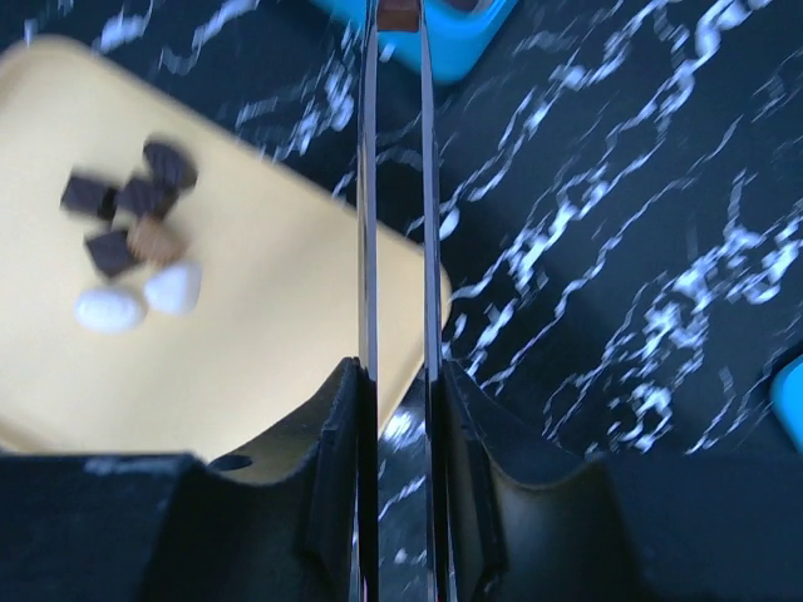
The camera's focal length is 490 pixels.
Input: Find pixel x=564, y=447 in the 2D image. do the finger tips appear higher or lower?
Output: The finger tips are higher in the 2D image.
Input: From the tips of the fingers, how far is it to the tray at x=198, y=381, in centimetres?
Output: Roughly 19.8 cm.
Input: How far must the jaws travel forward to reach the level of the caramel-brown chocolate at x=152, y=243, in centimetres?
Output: That'd be 12.9 cm.
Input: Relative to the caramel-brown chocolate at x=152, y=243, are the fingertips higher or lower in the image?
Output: The fingertips are lower in the image.
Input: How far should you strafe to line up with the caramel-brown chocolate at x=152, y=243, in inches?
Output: Roughly 5.7 in to the left.
